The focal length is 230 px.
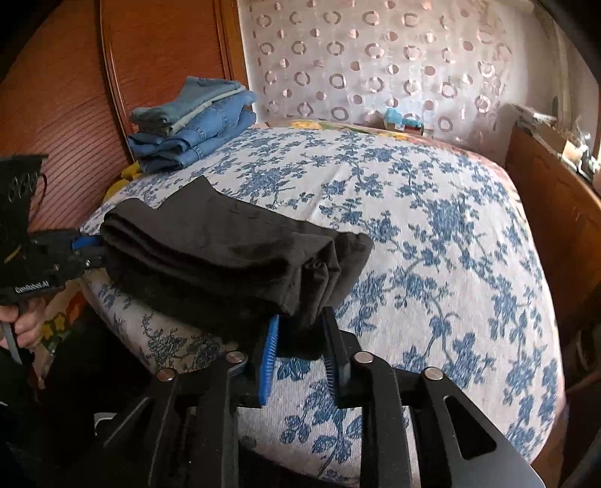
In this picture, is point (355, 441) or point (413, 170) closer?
point (355, 441)

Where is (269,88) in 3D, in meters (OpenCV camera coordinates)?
(-0.257, -1.538, 1.689)

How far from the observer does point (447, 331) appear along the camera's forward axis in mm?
129

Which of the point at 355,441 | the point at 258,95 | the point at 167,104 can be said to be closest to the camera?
the point at 355,441

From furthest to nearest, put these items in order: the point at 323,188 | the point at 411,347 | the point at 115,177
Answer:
the point at 115,177 > the point at 323,188 > the point at 411,347

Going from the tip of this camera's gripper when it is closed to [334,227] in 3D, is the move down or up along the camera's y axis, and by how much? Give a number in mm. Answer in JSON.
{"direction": "up", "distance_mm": 65}

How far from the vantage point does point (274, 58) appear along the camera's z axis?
1448mm

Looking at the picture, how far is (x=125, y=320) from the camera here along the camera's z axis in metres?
0.15

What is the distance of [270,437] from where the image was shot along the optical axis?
0.326 feet

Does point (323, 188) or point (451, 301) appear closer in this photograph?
point (451, 301)

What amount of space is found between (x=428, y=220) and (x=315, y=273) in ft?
0.47

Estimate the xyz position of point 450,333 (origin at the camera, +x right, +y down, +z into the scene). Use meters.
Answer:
(0.102, 0.050, 0.127)

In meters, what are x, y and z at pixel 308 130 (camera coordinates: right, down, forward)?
(0.021, -0.255, 0.417)

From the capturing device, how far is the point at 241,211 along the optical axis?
0.21 metres

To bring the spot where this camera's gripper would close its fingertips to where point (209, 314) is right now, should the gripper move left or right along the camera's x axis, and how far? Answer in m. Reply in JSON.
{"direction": "left", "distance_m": 0.058}

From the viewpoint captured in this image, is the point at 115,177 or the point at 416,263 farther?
the point at 115,177

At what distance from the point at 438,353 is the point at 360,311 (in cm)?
6.0

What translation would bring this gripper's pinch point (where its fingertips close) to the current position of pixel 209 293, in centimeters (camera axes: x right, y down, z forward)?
(-5.6, -1.6, 0.6)

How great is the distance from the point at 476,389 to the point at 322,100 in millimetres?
2081

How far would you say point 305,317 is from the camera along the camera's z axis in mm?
117

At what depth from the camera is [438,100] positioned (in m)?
1.23

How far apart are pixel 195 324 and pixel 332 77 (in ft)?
6.58

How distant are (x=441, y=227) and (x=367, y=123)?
1.84 metres

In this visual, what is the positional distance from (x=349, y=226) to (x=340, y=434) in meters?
0.17

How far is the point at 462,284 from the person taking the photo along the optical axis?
0.15 meters

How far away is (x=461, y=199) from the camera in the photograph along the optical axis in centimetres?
22.8

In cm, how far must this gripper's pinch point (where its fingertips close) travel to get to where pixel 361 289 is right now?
5.5
